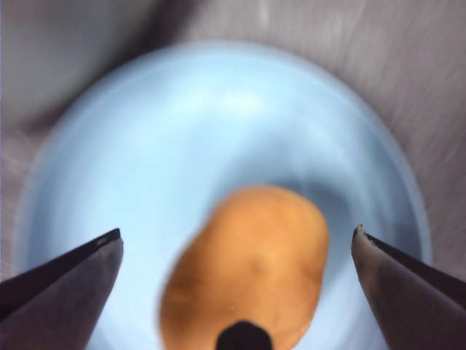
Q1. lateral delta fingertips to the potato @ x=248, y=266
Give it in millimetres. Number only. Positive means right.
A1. 4

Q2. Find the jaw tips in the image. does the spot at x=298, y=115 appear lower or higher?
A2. higher

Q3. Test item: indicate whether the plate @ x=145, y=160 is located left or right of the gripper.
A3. left

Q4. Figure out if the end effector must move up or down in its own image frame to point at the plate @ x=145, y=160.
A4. up

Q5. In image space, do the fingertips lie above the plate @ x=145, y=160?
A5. no

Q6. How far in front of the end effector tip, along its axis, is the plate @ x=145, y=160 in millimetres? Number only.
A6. 64

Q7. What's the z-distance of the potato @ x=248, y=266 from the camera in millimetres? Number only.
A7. 118

